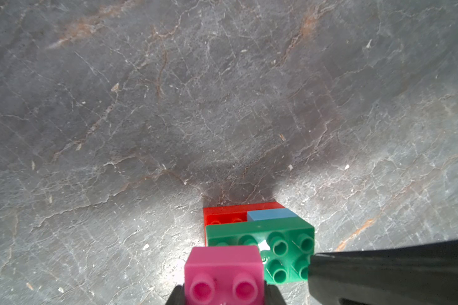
Operator: Seen from the camera, to align the gripper with the blue brick at pixel x=279, y=212, should I move the gripper left or right?
Robot: Right.
Operator: If the gripper always grabs whichever remaining object is closest to the camera, would it grab the pink brick at pixel x=223, y=271 later than the green brick at pixel x=287, y=234?
Robot: No.
